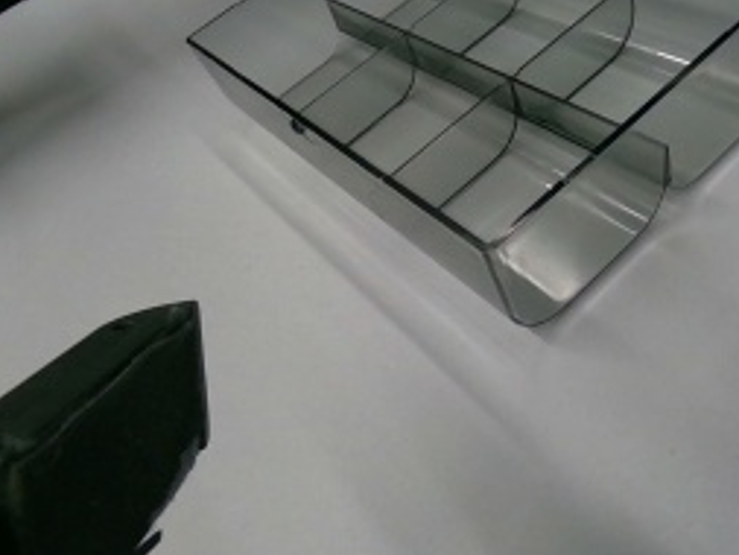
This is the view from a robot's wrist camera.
Which is at less depth: the point at (51, 77) or the box at (585, 238)? -> the box at (585, 238)
Find the difference in distance from the camera, the point at (264, 325) versus the point at (585, 287). Report lengths in centimeters. -> 4.0cm
How much distance separates the camera from the point at (360, 293) in centimeters? -> 20.9cm
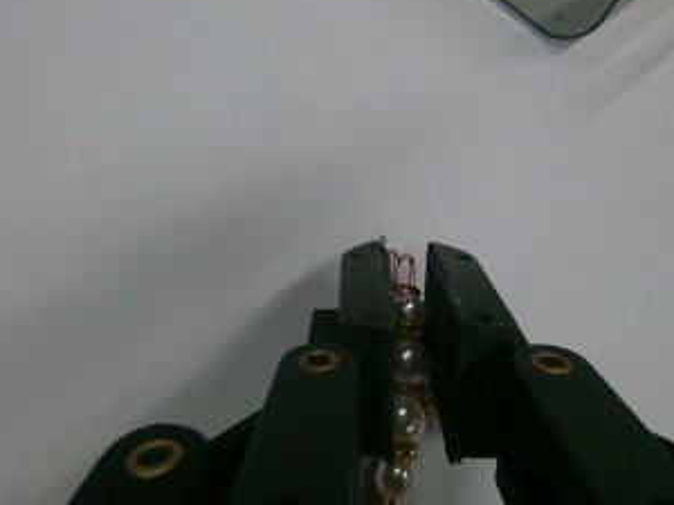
Which is at less depth: the point at (659, 72) or the point at (511, 447)? -> the point at (511, 447)
How much distance separates the camera from the point at (441, 362) in centimeters? -> 8.4cm
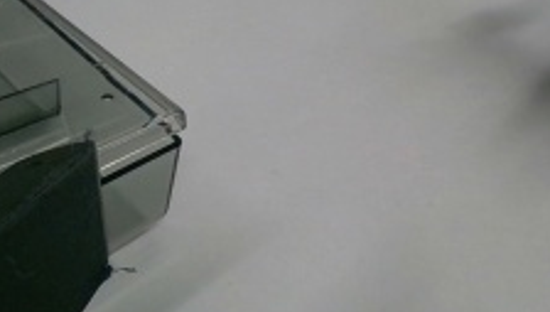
Which is at less depth: the point at (507, 156) or the point at (153, 168)? -> the point at (153, 168)
How much distance separates the camera from the point at (529, 124) in centimeters? -> 29.7cm
